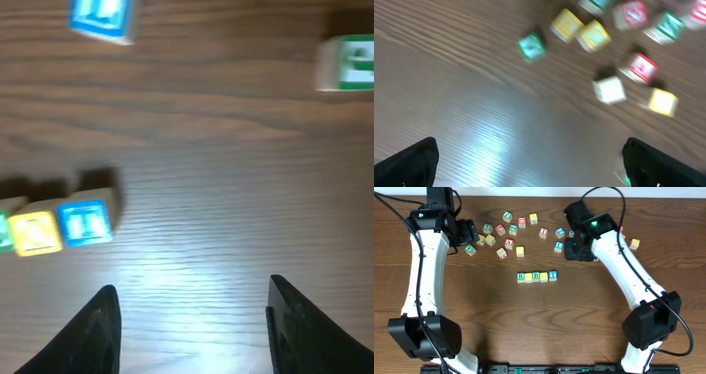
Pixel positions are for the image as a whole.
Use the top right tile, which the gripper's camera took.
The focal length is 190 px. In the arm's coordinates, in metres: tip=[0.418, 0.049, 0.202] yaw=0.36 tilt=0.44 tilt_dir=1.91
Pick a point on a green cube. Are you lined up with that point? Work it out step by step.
Green cube: at (531, 47)
Going straight down, the gripper lands at: (526, 100)
Gap right in the image ≈ 0.006 m
Gap up in the image ≈ 0.078 m
Image right, in the arm's axes = (cos(yaw), sin(yaw)) = (cos(0.36), sin(0.36)) = (0.936, 0.352)
Image up, in the arm's axes = (-sin(yaw), cos(yaw)) = (-0.352, 0.936)
Move = gap right × image right + gap up × image up = 0.006 × (0.936, 0.352) + 0.078 × (-0.352, 0.936) = (-0.022, 0.075) m
New position = tip + move = (0.418, 0.049) + (-0.022, 0.075) = (0.396, 0.124) m
Length of the move = √((-0.022)² + 0.075²) = 0.078 m
Lined up (within 0.02 m)? 0.078 ≥ 0.02, so no
